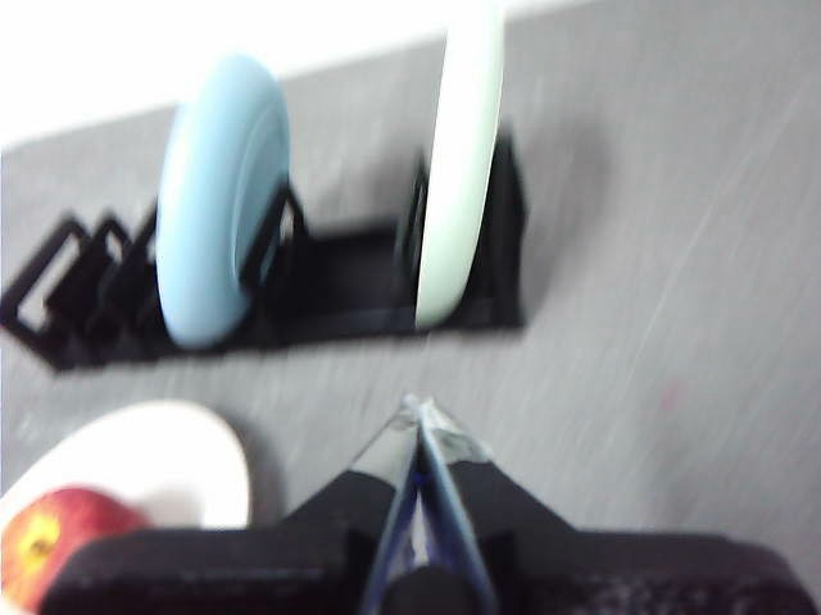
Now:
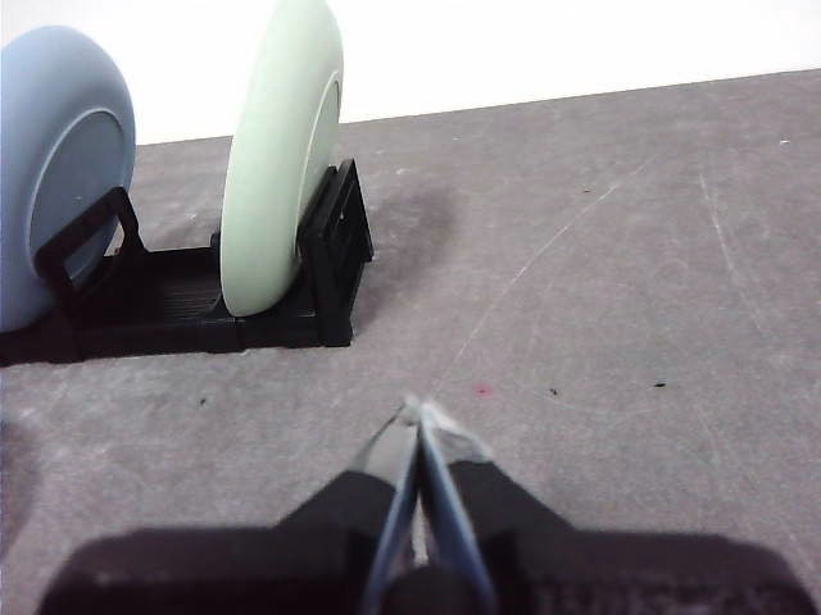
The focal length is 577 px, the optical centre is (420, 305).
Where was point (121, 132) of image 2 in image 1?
[280, 126]
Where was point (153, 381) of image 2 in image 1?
[354, 373]
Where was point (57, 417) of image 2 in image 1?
[281, 415]
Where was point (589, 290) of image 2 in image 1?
[784, 250]
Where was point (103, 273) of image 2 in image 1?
[282, 263]
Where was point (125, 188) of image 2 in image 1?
[288, 180]
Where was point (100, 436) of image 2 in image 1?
[325, 432]
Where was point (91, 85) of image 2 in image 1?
[257, 103]
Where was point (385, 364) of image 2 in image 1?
[568, 352]
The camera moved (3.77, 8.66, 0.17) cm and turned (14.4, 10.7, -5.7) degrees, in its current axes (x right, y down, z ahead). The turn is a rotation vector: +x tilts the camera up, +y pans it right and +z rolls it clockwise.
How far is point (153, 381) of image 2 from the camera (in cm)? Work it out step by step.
In image 1: (354, 373)
Lens distortion: small
With the camera's turn undone = (354, 373) rotated by (-14.4, -10.7, 5.7) degrees = (218, 521)
Parallax in y = 521 - 381 = 140 px
Pixels from centre = 521 - 305 = 216 px
Depth = (focal length * move down - pixels from centre * move ahead) / parallax = (577 * 8.66 - 216 * 0.17) / 140 = (4996.82 - 36.72) / 140 = 4960.1 / 140 = 35.4 cm
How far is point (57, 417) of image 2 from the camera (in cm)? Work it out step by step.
In image 1: (281, 415)
Lens distortion: small
With the camera's turn undone = (281, 415) rotated by (-14.4, -10.7, 5.7) degrees = (122, 568)
Parallax in y = 568 - 417 = 151 px
Pixels from centre = 568 - 305 = 263 px
Depth = (focal length * move down - pixels from centre * move ahead) / parallax = (577 * 8.66 - 263 * 0.17) / 151 = (4996.82 - 44.71) / 151 = 4952.11 / 151 = 32.8 cm
